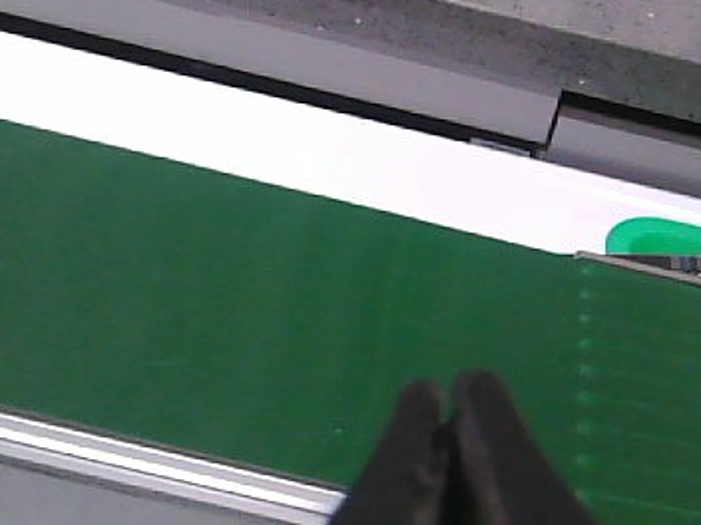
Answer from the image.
Question: At what distance from the camera does the point at (544,44) appear?
Answer: Its depth is about 55.0 cm.

Question: Estimate the true distance between the point at (100,376) and the point at (474,62).
Answer: Estimated: 31.6 cm.

Question: Which is farther from the spot the photo was taken from, the point at (100,376) or the point at (474,62)?
Answer: The more distant is the point at (474,62).

Question: How far is the point at (130,88) from me, looking through this camera?
Answer: The camera is 59.9 cm from the point at (130,88).

Question: The point at (40,295): less than 66 cm from camera? Yes or no?
Answer: Yes

Question: Need depth of the point at (172,24) from the camera.
Answer: It's about 60.3 cm away.

